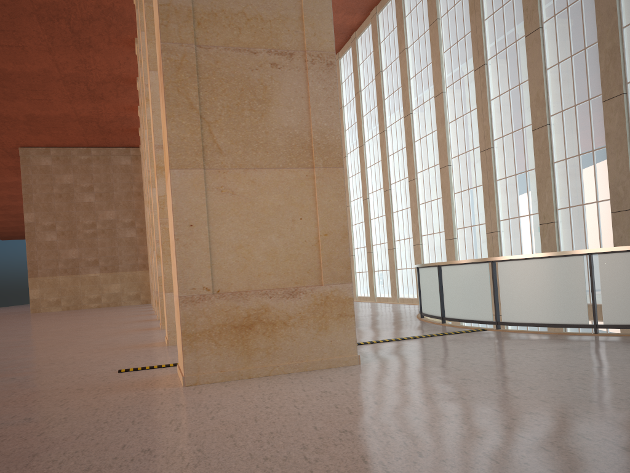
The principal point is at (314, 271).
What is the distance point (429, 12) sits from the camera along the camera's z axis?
1045 inches

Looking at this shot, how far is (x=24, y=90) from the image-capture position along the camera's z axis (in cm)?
4127

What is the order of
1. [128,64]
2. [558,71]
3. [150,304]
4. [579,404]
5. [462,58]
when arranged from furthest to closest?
[150,304], [128,64], [462,58], [558,71], [579,404]

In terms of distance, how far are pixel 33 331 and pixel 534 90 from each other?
24.2m

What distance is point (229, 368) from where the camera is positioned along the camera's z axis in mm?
9010

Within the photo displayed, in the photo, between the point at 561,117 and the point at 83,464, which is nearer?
the point at 83,464

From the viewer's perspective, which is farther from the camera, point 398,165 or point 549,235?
point 398,165

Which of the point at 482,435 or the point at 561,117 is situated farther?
the point at 561,117

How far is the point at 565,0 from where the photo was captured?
60.8 ft

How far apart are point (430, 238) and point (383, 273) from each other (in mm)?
6396

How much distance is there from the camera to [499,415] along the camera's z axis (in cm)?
578

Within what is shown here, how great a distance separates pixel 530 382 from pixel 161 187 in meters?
11.3

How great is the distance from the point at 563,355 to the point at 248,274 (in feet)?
17.9

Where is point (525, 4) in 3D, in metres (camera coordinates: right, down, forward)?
(7.79, -9.91, 20.18)

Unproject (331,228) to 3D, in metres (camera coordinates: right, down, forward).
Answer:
(0.29, -0.77, 9.61)

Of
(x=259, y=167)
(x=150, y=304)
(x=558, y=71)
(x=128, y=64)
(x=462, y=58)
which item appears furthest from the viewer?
(x=150, y=304)

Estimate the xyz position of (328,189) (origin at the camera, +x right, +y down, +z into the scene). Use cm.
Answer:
(24, -146, 963)

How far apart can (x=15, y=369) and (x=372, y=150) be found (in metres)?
26.3

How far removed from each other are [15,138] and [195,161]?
5346 cm

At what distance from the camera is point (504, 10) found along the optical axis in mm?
21541

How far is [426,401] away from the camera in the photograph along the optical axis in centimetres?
664

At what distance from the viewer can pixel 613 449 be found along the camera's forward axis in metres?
4.52

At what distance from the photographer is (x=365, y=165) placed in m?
35.4
